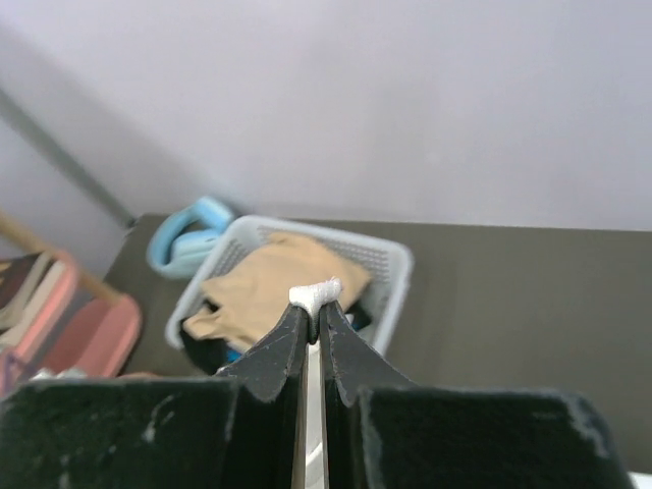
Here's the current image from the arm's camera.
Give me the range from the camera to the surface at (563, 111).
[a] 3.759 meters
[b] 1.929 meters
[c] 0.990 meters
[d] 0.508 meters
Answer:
d
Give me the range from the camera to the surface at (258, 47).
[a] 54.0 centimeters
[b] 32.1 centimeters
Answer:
a
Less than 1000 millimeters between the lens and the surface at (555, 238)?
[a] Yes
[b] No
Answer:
a
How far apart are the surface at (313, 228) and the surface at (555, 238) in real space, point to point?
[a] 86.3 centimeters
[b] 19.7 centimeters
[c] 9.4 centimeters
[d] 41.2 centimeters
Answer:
d
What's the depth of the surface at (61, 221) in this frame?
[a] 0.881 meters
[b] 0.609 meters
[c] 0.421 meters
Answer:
a
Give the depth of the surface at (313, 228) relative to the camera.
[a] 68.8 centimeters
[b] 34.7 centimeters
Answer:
a
